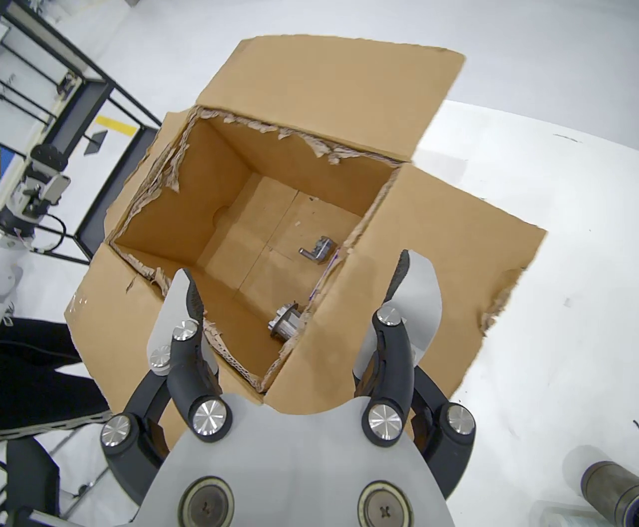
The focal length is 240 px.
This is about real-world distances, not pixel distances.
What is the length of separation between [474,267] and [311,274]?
23.3 centimetres

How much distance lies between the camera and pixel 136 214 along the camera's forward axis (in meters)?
0.337

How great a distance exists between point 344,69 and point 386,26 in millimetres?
1665

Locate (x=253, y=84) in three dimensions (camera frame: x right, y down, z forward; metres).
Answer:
(-0.068, -0.217, 0.295)

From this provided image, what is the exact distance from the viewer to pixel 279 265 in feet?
1.311

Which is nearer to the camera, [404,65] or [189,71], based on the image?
[404,65]

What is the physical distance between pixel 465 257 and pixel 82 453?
222.9 cm

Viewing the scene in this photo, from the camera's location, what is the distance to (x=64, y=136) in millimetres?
913

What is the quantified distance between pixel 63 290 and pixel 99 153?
1177mm

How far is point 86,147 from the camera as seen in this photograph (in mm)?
2126

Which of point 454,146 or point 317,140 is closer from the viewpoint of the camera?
point 317,140

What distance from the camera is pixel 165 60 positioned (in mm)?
2120

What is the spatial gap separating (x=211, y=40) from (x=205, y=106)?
2.413 metres

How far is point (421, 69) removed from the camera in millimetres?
214

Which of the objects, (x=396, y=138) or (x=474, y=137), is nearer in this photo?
(x=396, y=138)

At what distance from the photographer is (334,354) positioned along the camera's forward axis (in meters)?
0.195

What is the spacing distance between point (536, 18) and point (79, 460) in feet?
11.705

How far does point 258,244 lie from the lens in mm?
425

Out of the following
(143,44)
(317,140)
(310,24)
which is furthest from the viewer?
(143,44)

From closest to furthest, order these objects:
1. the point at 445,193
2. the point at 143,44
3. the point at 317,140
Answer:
1. the point at 445,193
2. the point at 317,140
3. the point at 143,44

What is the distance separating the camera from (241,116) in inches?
11.75

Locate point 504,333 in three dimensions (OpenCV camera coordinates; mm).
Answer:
(235, 92, 273)

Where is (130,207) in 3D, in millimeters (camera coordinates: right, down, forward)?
(-250, -70, 336)
